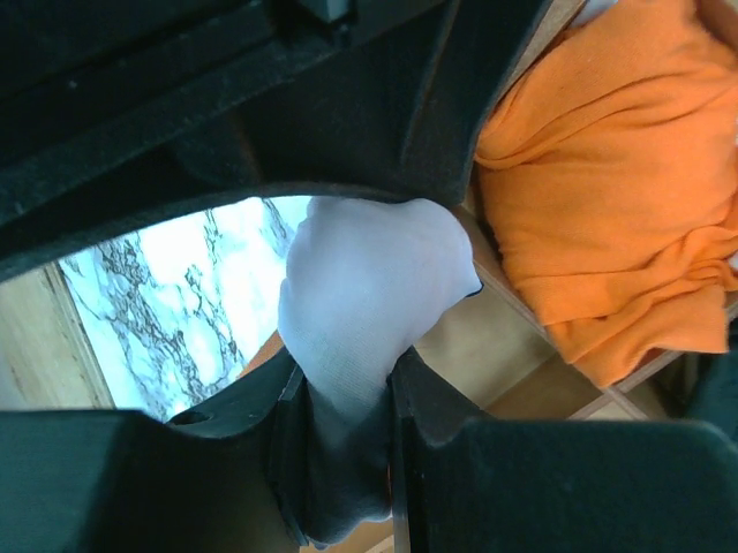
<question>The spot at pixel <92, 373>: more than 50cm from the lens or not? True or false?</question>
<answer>false</answer>
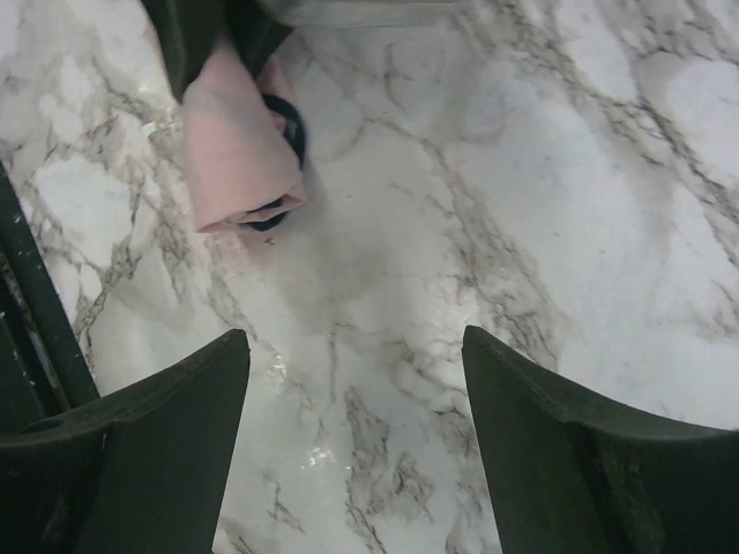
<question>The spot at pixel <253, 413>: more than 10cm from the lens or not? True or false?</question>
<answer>true</answer>
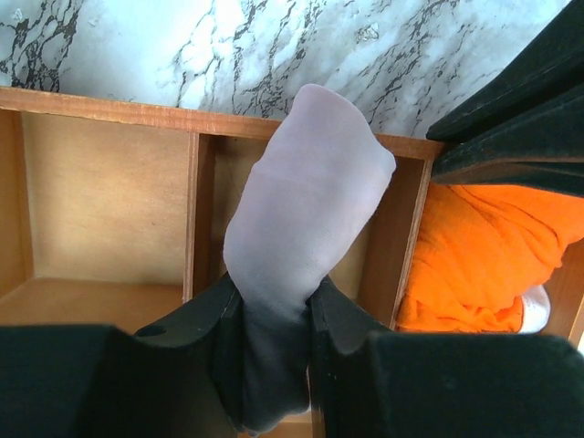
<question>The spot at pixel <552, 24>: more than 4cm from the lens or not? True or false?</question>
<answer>true</answer>
